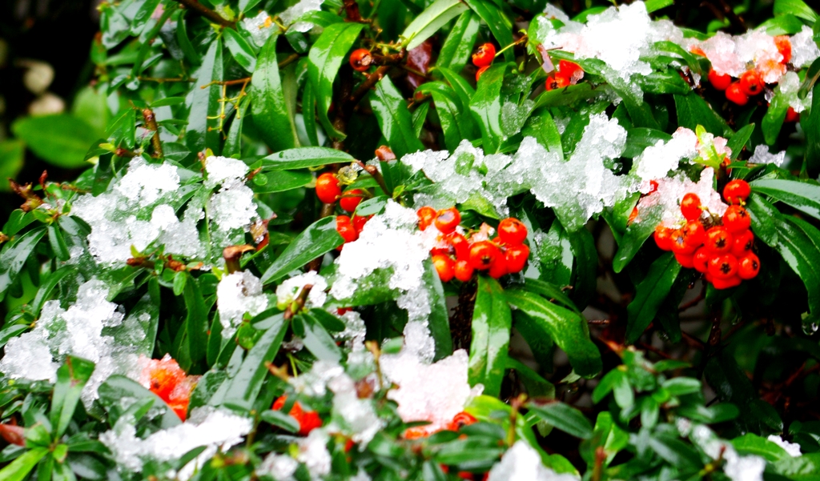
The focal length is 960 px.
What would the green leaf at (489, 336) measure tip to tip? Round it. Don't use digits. three centimetres
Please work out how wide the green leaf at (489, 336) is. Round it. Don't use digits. one centimetre
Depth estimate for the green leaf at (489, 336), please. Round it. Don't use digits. twenty-eight centimetres
